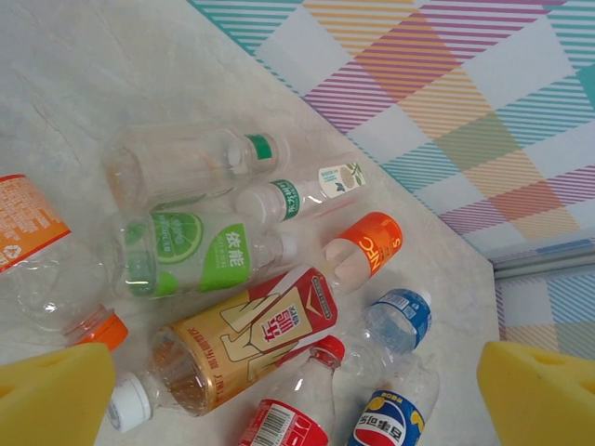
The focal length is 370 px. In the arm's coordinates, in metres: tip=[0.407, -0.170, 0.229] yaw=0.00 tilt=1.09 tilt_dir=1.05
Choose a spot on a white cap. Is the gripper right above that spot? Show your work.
White cap: at (128, 411)
Where the gripper would land: (70, 377)
Gap right in the picture ≈ 0.022 m
Gap up in the picture ≈ -0.018 m
Picture right, in the arm's axes = (cos(yaw), sin(yaw)) = (cos(0.00), sin(0.00)) = (1.000, 0.000)
Picture up, in the arm's axes = (-sin(yaw), cos(yaw)) = (0.000, 1.000)
Move = gap right × picture right + gap up × picture up = 0.022 × (1.000, 0.000) + (-0.018) × (0.000, 1.000) = (0.022, -0.018) m
New position = tip + move = (0.407, -0.170) + (0.022, -0.018) = (0.429, -0.188) m
Length of the move = √(0.022² + (-0.018)²) = 0.028 m
Lined up (within 0.02 m)? 0.028 ≥ 0.02, so no
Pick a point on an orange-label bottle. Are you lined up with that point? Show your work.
Orange-label bottle: at (32, 227)
Where the gripper would land: (70, 377)
Gap right in the picture ≈ -0.048 m
Gap up in the picture ≈ 0.071 m
Picture right, in the arm's axes = (cos(yaw), sin(yaw)) = (cos(0.00), sin(0.00)) = (1.000, 0.000)
Picture up, in the arm's axes = (-sin(yaw), cos(yaw)) = (0.000, 1.000)
Move = gap right × picture right + gap up × picture up = -0.048 × (1.000, 0.000) + 0.071 × (0.000, 1.000) = (-0.048, 0.071) m
New position = tip + move = (0.407, -0.170) + (-0.048, 0.071) = (0.359, -0.099) m
Length of the move = √((-0.048)² + 0.071²) = 0.086 m
Lined up (within 0.02 m)? 0.086 ≥ 0.02, so no
